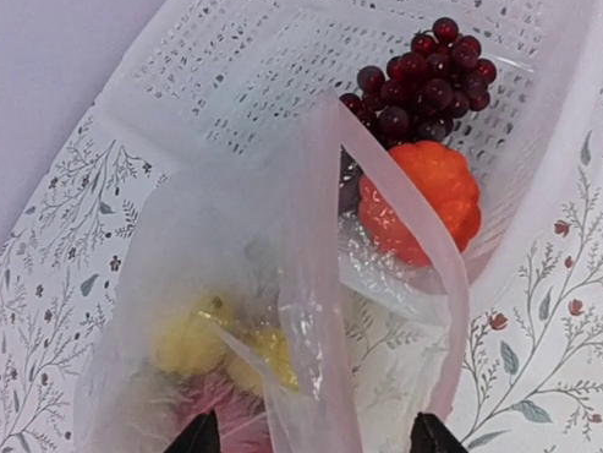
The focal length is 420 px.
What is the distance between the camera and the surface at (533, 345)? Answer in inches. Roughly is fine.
9 in.
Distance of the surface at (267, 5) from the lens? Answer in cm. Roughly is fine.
39 cm.
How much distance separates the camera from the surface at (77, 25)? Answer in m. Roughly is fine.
0.45 m.
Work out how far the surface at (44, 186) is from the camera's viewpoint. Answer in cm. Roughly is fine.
50 cm.
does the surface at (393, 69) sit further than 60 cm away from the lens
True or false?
False.
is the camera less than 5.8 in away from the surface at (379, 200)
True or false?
False.
